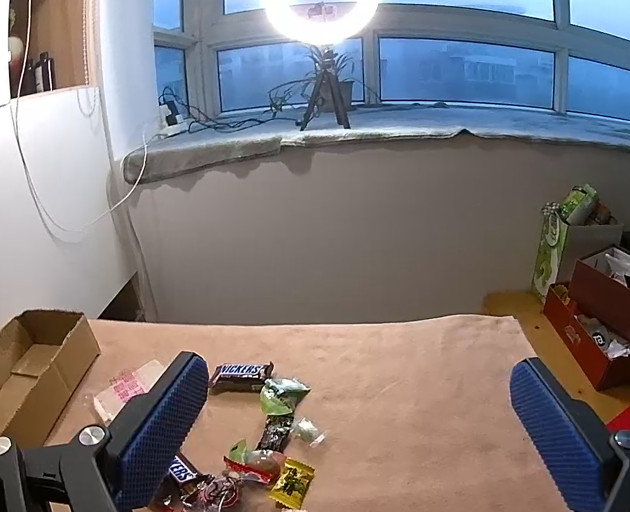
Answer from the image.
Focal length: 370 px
The distance from the camera to the point at 537,319 is 31.7 inches.
The z-distance from the camera to the point at 445,306 is 37.7 inches.
The estimated depth of the point at 593,350 from the camera is 23.1 inches.
Comparing the point at 527,91 with the point at 394,470, the object at greater depth is the point at 527,91.
The distance between the lens and the point at 429,99 is 56.1 inches.
The z-distance from the camera to the point at 350,69 is 51.3 inches.
